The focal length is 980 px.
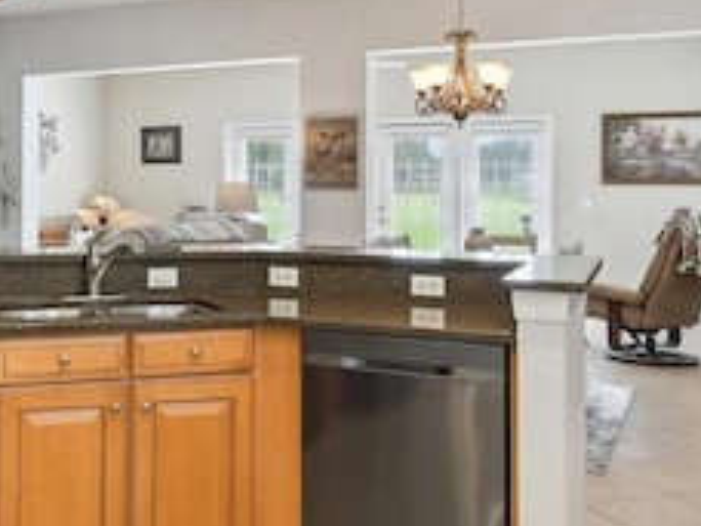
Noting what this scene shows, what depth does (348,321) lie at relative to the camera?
9.94 feet

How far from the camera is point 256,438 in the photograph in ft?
10.2

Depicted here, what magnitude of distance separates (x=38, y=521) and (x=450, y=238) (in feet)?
26.1

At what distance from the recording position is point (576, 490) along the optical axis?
3.14m

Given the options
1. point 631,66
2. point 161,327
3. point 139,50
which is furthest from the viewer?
point 631,66

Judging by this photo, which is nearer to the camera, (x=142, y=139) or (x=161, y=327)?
(x=161, y=327)

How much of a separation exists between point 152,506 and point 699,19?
5247 millimetres

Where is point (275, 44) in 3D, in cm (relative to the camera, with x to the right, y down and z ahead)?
(-60, -171, 762)

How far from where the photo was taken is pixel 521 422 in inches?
113

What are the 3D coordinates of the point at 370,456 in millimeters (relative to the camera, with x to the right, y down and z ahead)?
(39, 558, 2992)

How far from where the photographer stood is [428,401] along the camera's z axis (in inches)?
115

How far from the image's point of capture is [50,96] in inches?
422

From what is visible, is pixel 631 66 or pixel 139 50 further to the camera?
pixel 631 66

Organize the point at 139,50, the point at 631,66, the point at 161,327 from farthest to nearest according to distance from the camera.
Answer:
the point at 631,66, the point at 139,50, the point at 161,327

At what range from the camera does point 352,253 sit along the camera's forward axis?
3.48 metres

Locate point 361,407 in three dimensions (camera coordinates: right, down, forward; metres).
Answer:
(0.01, 0.42, 2.99)

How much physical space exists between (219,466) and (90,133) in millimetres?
9213

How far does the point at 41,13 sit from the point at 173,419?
20.5 feet

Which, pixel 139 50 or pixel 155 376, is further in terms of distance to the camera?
pixel 139 50

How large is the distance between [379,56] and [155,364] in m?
5.08

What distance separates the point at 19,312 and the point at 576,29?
4.96 meters

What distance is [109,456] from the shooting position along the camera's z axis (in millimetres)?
2925

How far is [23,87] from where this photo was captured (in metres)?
8.40
